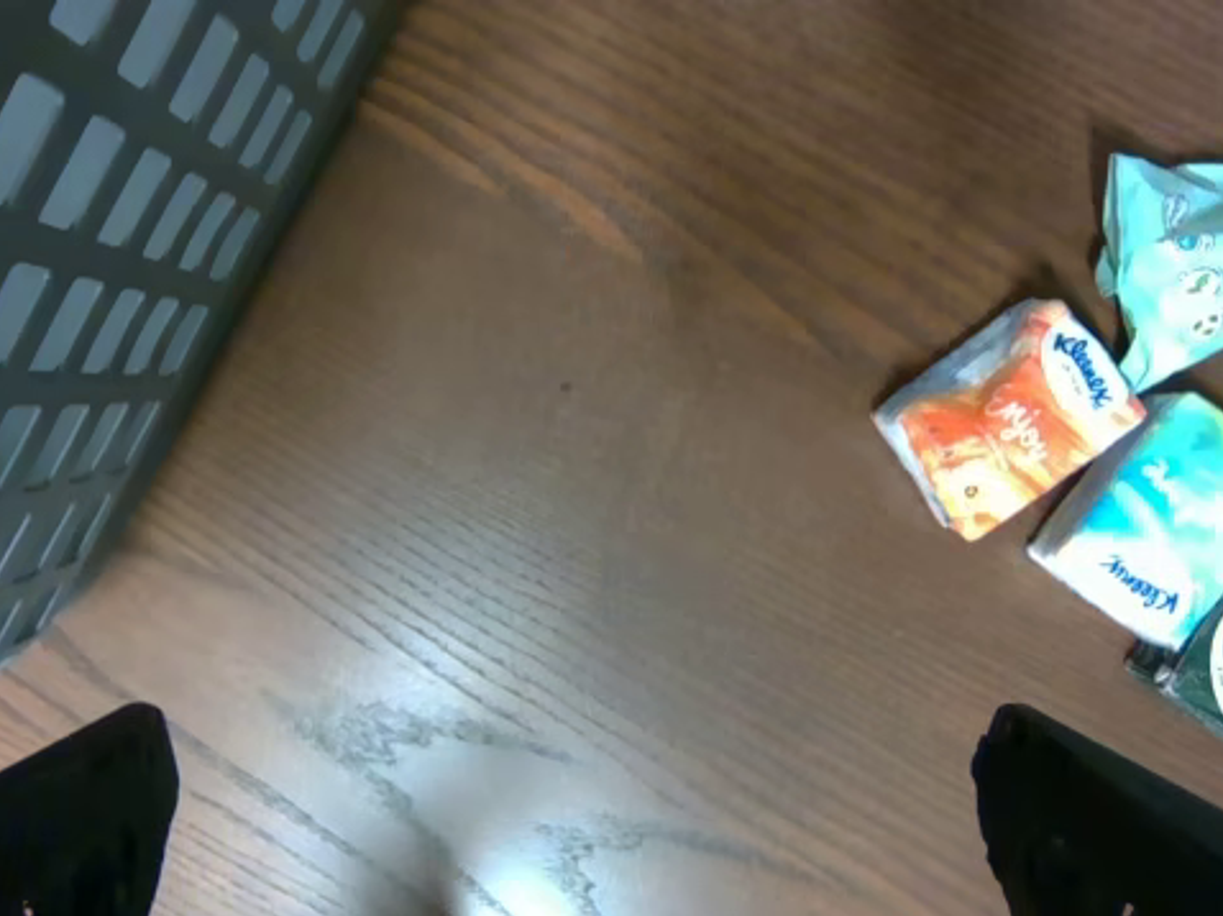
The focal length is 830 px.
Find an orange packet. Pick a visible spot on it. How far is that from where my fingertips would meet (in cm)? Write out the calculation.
Where the fingertips would meet: pixel (557, 757), depth ≈ 9.5 cm
Orange packet: pixel (1017, 408), depth ≈ 27.2 cm
Forward = object depth − fingertip depth = 27.2 − 9.5 = 17.7 cm
Right of the fingertips ≈ 14.9 cm
Down from the fingertips ≈ -5.2 cm
Straight-line distance = √(forward² + right² + down²) = √(17.7² + 14.9² + (-5.2)²) = 23.7 cm
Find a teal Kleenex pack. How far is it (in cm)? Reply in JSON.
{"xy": [1178, 507], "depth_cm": 27.2}
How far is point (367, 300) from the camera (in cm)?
31.9
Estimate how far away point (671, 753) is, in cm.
31.7
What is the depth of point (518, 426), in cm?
31.6
